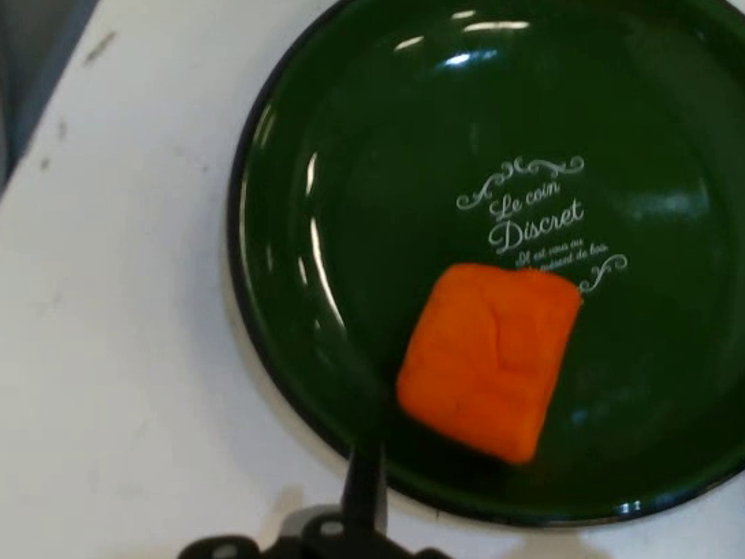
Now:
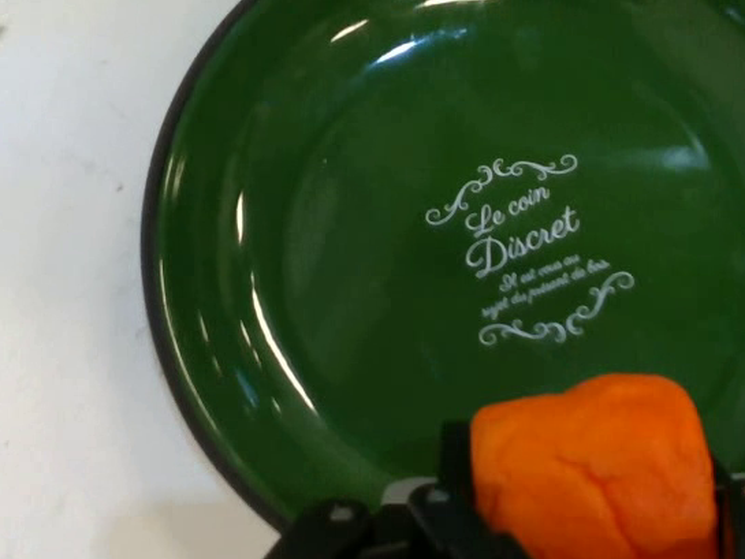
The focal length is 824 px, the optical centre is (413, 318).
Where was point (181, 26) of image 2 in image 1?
[264, 33]
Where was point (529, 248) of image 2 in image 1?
[541, 231]
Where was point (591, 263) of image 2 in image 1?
[592, 246]
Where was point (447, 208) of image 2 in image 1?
[475, 196]
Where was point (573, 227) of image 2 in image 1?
[578, 216]
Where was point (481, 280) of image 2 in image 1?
[500, 255]
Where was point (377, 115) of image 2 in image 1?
[423, 114]
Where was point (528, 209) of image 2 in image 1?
[541, 200]
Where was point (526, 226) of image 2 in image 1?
[540, 213]
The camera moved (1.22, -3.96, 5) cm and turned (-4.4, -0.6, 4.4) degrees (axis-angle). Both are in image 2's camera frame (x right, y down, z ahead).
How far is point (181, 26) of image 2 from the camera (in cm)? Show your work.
Same point in image 1: (264, 33)
Lens distortion: small
With the camera's turn undone = (264, 33) rotated by (4.4, 0.6, -4.4) degrees = (244, -27)
Shift in x = 244 - 181 = 63 px
Pixels from centre = 244 - 413 = -169 px
Depth = (focal length * move right - pixels from centre * move ahead) / shift = (824 * 1.22 - (-169) * 5) / 63 = (1005.28 - (-845)) / 63 = 1850.28 / 63 = 29.4 cm
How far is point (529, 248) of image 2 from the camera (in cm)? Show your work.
Same point in image 1: (541, 231)
Lens distortion: small
With the camera's turn undone = (541, 231) rotated by (4.4, 0.6, -4.4) degrees = (542, 156)
Shift in y = 156 - 248 = -92 px
Pixels from centre = 156 - 318 = -162 px
Depth = (focal length * move down - pixels from centre * move ahead) / shift = (824 * (-3.96) - (-162) * 5) / (-92) = (-3263.04 - (-810)) / (-92) = -2453.04 / (-92) = 26.7 cm
